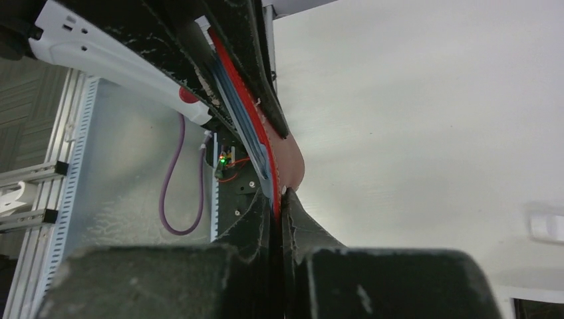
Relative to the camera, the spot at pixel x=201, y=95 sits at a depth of 4.9 inches.
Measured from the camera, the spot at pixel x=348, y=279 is 1.3 inches away.
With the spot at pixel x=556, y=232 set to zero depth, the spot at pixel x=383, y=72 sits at 6.2 inches.
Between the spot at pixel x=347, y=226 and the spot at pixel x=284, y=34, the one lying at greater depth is the spot at pixel x=284, y=34.
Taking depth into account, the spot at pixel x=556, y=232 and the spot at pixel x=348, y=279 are 17.0 inches apart.
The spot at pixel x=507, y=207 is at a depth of 14.4 inches.
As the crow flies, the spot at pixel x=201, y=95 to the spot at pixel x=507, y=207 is 16.3 inches.
